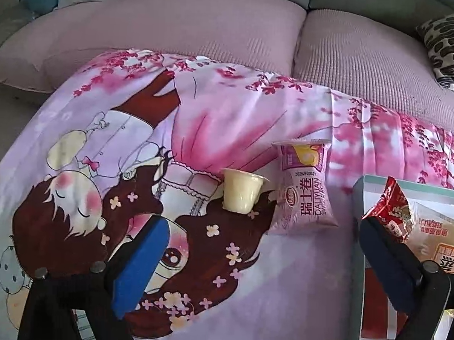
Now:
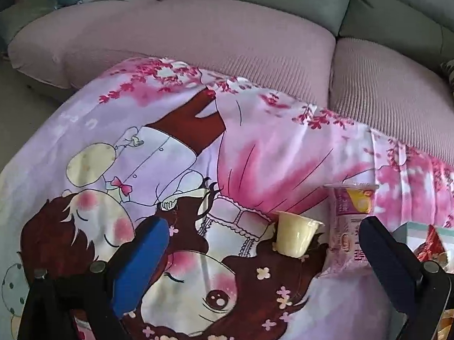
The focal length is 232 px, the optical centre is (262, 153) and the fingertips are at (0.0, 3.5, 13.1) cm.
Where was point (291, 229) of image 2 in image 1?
[235, 185]
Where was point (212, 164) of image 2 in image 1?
[166, 134]
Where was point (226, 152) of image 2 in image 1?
[180, 123]
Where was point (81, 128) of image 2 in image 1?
[58, 121]
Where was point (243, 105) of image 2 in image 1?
[199, 80]
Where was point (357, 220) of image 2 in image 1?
[302, 173]
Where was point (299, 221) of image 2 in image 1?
[243, 177]
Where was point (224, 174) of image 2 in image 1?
[177, 142]
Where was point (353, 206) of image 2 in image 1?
[298, 159]
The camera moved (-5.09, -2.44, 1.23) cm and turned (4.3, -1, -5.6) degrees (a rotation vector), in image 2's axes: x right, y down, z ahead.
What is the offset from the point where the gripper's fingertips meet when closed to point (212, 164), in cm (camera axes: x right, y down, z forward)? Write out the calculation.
In image 1: (166, 134)
Lens distortion: too large to triangulate
Depth: about 24.3 cm
Right of the camera: about -5.4 cm
Down from the camera: about 1.2 cm
From the fingertips = (right, down, depth) - fingertips = (-5.4, 1.2, 24.3) - (0.0, 3.5, 13.1) = (-5.4, -2.3, 11.2) cm
Between the fingers? no
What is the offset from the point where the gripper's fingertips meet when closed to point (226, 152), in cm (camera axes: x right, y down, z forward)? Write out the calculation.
In image 1: (180, 123)
Lens distortion: too large to triangulate
Depth: about 25.6 cm
Right of the camera = (x - centre x) * depth / focal length = (226 - 262) * 25.6 / 232 = -4.0 cm
Down from the camera = (y - centre y) * depth / focal length = (152 - 153) * 25.6 / 232 = -0.1 cm
From the fingertips = (right, down, depth) - fingertips = (-4.0, -0.1, 25.6) - (0.0, 3.5, 13.1) = (-4.0, -3.6, 12.5) cm
Between the fingers? no
